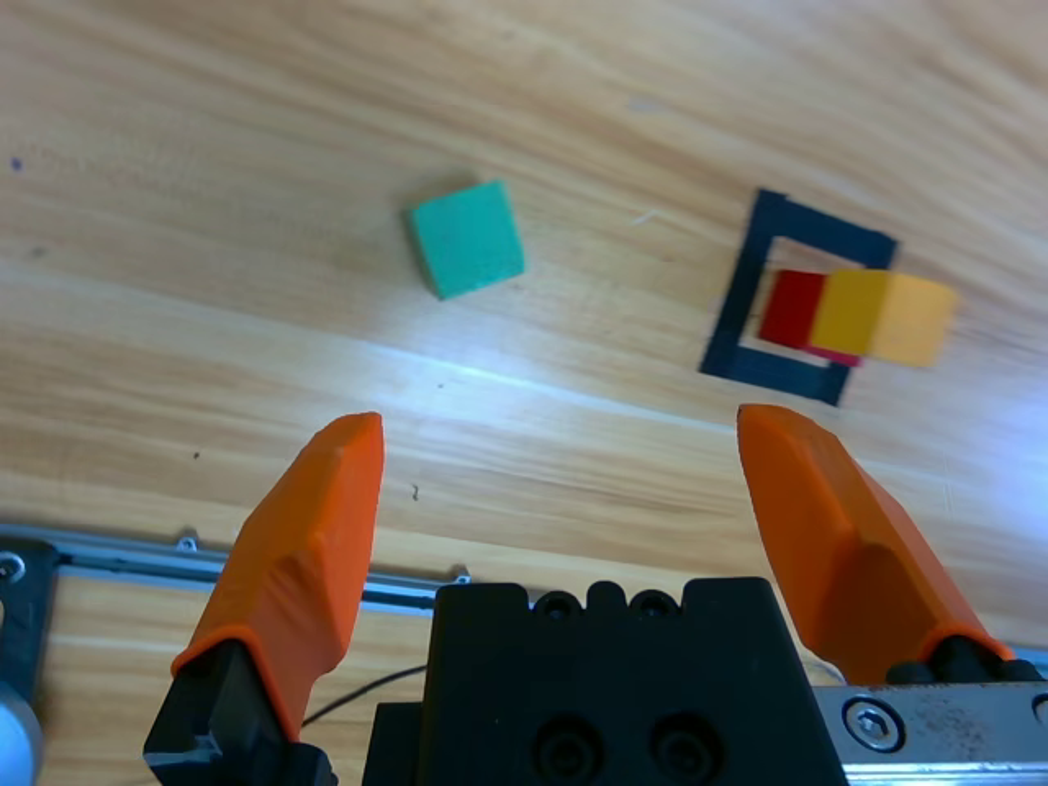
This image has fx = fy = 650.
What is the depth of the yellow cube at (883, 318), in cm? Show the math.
Actual size ≈ 3.8 cm
Edges: (876, 357), (892, 272)
Apparent size = sqrt((892 - 876)^2 + (357 - 272)^2) = 86 px
Distance from the camera = focal length * actual size / apparent size = 650 * 3.8 / 86 = 28.7 cm
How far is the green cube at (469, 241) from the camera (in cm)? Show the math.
Actual size ≈ 3.9 cm
Edges: (454, 193), (484, 285)
Apparent size = sqrt((484 - 454)^2 + (285 - 193)^2) = 97 px
Distance from the camera = focal length * actual size / apparent size = 650 * 3.9 / 97 = 26.1 cm
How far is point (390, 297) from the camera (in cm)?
30.3
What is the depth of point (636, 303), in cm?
33.7
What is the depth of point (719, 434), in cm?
37.1
